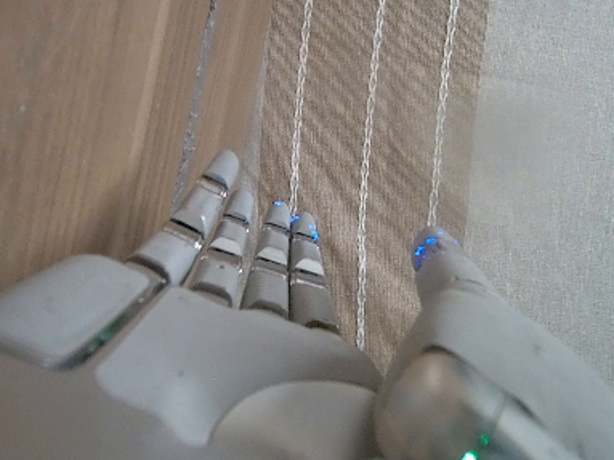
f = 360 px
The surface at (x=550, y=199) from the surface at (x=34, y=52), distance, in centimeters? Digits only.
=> 62.8
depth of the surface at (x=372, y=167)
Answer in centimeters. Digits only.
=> 53.9
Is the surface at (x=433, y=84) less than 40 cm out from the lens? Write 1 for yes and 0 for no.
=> 0
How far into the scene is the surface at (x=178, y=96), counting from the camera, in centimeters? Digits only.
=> 23.5
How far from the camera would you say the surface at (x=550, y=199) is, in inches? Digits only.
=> 21.5
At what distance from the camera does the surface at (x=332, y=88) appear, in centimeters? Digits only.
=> 53.3
